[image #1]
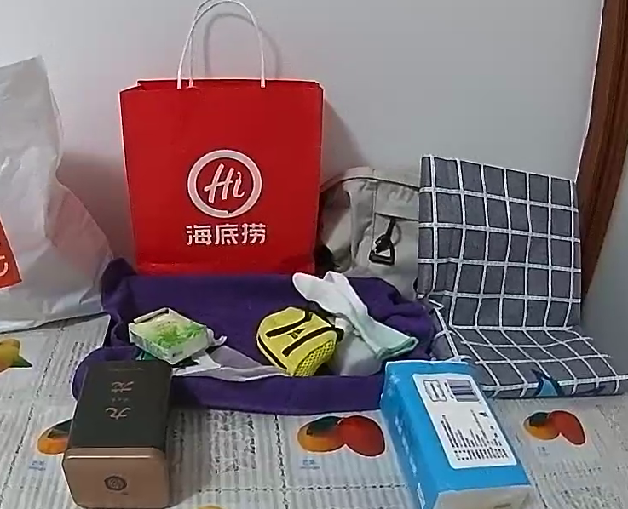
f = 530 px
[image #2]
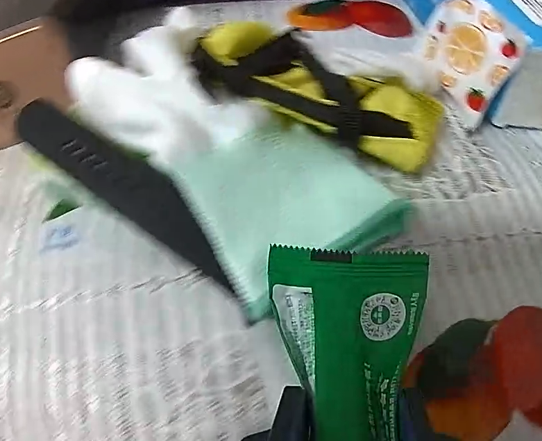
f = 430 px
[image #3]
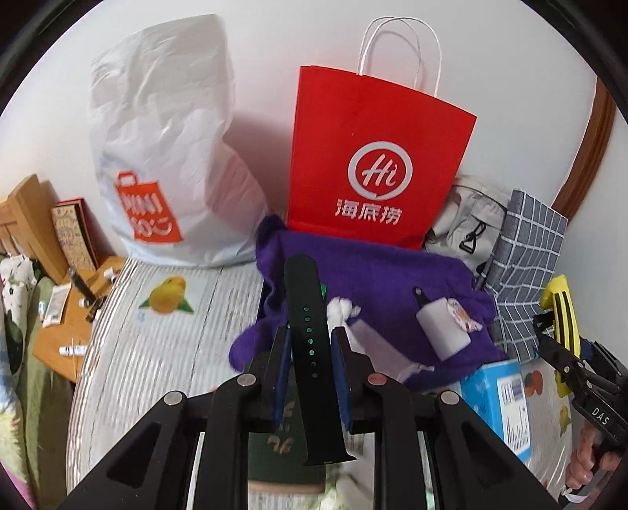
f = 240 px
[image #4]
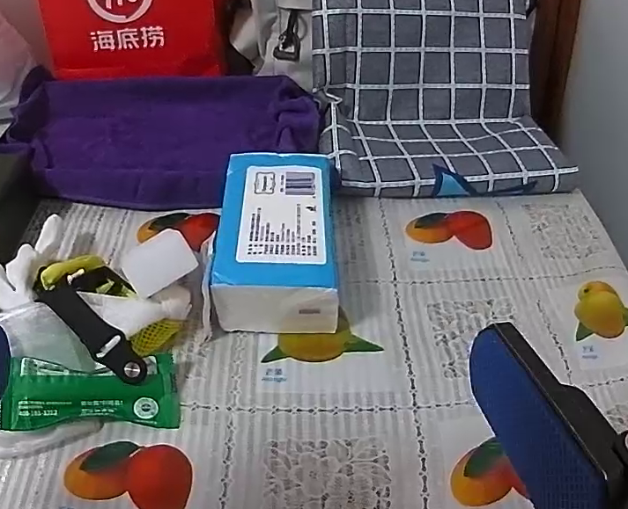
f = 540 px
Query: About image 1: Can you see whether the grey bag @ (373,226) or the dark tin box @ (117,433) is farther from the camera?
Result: grey bag
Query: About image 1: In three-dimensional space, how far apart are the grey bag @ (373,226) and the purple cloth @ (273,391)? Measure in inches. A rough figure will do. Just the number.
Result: 11
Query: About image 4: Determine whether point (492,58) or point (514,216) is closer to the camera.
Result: point (514,216)
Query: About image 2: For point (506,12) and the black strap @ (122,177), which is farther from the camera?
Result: point (506,12)
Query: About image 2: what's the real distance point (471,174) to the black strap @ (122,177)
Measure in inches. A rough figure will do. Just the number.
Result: 6
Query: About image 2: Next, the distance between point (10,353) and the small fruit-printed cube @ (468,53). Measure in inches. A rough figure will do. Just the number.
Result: 10
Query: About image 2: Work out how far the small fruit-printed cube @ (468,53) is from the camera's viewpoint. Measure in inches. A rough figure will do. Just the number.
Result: 7
